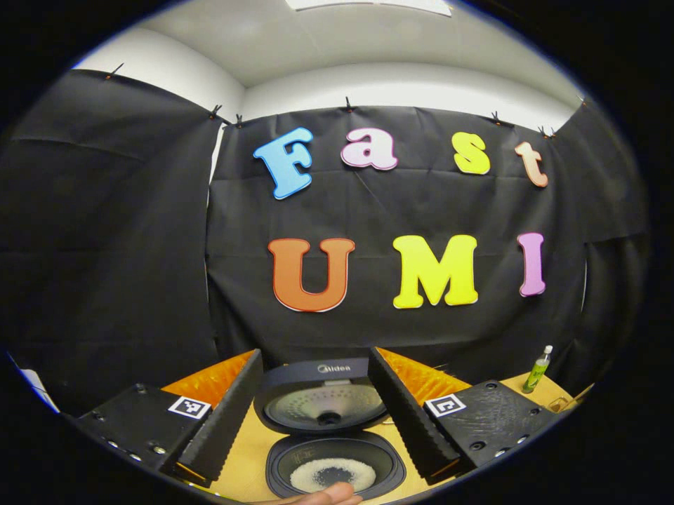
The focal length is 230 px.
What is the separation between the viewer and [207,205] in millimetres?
803

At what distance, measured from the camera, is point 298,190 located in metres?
0.788

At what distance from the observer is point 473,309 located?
0.685m

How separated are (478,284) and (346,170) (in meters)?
0.681

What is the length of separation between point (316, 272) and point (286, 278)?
10.9cm

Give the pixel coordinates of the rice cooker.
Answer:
[330,449]

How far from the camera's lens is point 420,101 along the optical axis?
78.6 centimetres

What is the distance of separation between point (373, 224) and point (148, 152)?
86.3cm

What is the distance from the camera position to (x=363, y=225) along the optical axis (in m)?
0.753

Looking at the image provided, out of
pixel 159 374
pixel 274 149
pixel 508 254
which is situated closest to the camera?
pixel 159 374

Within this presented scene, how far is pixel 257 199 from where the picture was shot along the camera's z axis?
803mm

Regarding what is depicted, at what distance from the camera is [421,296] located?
715 millimetres

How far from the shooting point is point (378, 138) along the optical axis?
0.778m

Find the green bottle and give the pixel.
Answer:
(537, 369)

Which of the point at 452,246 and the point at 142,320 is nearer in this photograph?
the point at 142,320

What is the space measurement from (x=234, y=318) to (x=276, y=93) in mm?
1402

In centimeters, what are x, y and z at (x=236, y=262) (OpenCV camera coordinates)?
(-37.3, 4.3, 77.8)

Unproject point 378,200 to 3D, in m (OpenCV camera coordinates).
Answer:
(0.145, -0.207, 0.755)
